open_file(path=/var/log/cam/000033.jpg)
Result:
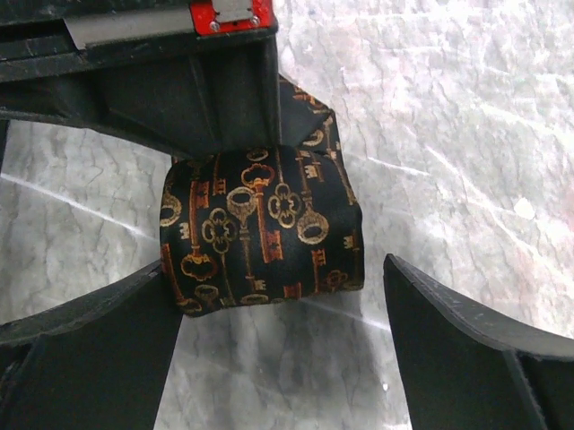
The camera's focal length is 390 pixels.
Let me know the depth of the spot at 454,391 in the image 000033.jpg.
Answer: 80 mm
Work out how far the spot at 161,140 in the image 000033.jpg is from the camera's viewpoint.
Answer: 136 mm
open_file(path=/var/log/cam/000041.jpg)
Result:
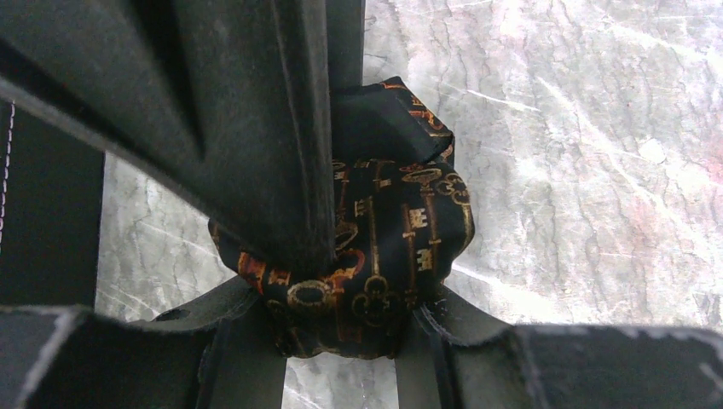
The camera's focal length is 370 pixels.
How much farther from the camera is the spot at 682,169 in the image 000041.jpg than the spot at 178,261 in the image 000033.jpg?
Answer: 31 mm
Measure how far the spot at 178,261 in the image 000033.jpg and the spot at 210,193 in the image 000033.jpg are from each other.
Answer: 23 mm
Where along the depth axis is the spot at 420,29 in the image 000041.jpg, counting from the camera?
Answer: 172 mm
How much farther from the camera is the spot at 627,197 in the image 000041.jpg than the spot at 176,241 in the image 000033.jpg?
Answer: 32 mm
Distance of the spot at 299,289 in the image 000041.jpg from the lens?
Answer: 91 mm
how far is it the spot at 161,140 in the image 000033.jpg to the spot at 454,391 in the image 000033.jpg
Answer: 116 mm
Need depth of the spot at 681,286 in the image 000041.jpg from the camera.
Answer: 145 mm
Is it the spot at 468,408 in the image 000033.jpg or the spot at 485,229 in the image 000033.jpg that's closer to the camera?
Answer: the spot at 468,408 in the image 000033.jpg
